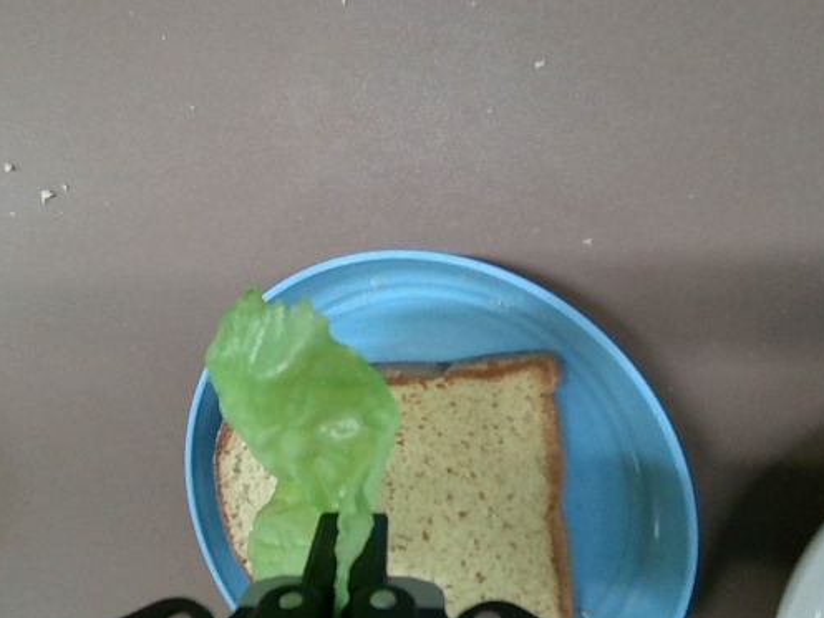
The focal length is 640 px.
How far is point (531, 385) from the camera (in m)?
0.22
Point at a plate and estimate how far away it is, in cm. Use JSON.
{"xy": [400, 305], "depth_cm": 24.3}
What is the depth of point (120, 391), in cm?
31.3
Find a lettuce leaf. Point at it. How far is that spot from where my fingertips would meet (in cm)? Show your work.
Where the fingertips would meet: pixel (356, 554), depth ≈ 16.4 cm
Lettuce leaf: pixel (315, 413), depth ≈ 15.0 cm
Ahead = object depth − fingertip depth = 15.0 − 16.4 = -1.4 cm
Right of the fingertips ≈ -0.9 cm
Down from the fingertips ≈ -3.8 cm
Total distance = √(ahead² + right² + down²) = √((-1.4)² + (-0.9)² + (-3.8)²) = 4.1 cm
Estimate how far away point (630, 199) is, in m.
0.22
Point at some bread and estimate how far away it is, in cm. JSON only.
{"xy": [473, 484], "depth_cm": 22.8}
